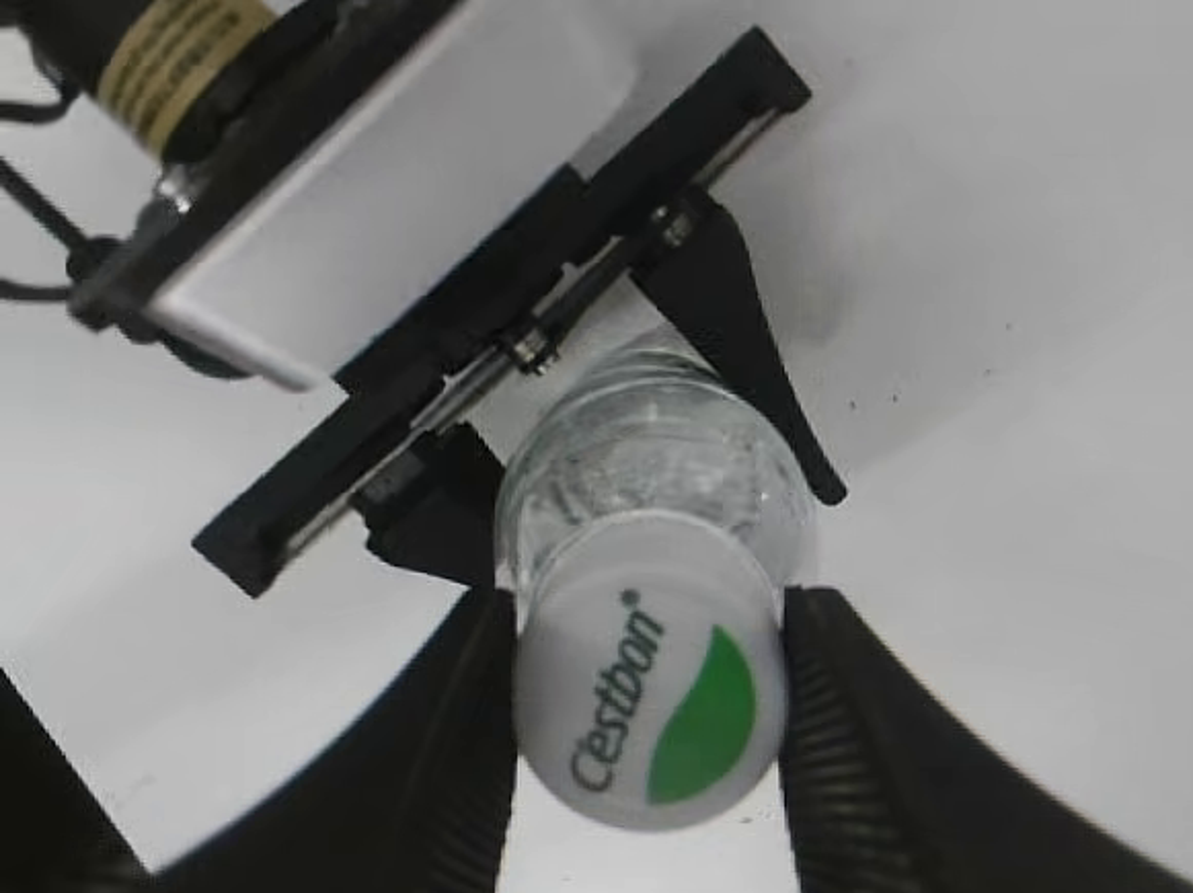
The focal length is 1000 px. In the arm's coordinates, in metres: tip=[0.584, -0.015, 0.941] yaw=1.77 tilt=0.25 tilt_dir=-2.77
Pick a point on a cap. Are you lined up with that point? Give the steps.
Cap: pixel (647, 696)
Spot straight below the gripper: (652, 666)
Gap right in the image ~ 0.001 m
Gap up in the image ~ 0.004 m
Image right, in the arm's axes = (cos(yaw), sin(yaw)) = (cos(1.77), sin(1.77)) = (-0.198, 0.980)
Image up, in the arm's axes = (-sin(yaw), cos(yaw)) = (-0.980, -0.198)
Move = gap right * image right + gap up * image up = 0.001 * (-0.198, 0.980) + 0.004 * (-0.980, -0.198) = (-0.004, 0.000) m
New position = tip + move = (0.584, -0.015) + (-0.004, 0.000) = (0.580, -0.015) m
Distance to move = sqrt((-0.004)**2 + 0.000**2) = 0.004 m
Lined up (within 0.02 m)? 0.004 < 0.02, so yes
